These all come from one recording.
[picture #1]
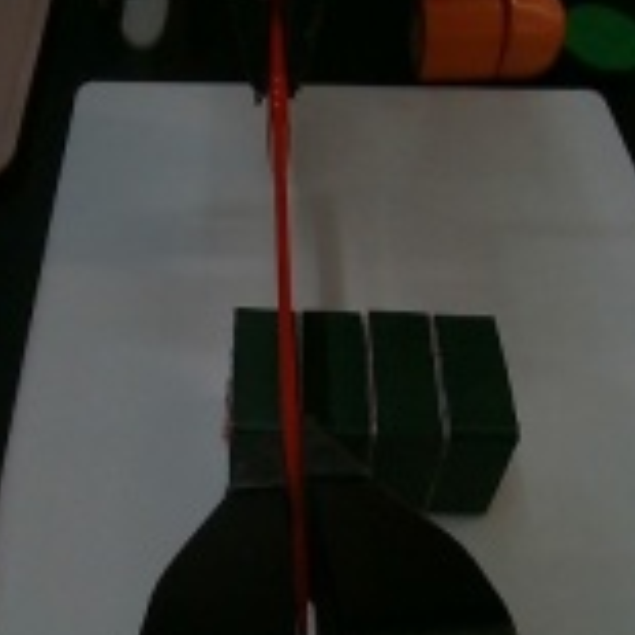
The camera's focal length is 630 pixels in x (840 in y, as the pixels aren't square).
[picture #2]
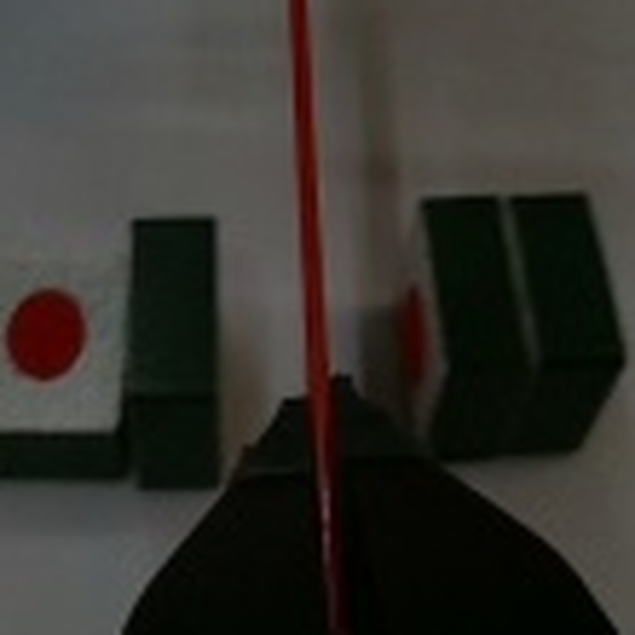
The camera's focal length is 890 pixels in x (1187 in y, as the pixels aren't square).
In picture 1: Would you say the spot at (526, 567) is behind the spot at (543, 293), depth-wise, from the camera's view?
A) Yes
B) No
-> B) No
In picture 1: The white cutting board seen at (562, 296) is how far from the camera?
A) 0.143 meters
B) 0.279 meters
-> B) 0.279 meters
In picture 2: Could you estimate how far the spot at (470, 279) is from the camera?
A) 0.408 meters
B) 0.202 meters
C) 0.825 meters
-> B) 0.202 meters
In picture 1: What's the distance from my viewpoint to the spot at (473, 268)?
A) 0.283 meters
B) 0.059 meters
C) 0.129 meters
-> A) 0.283 meters
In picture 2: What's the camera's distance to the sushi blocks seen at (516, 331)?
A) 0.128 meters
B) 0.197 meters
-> B) 0.197 meters
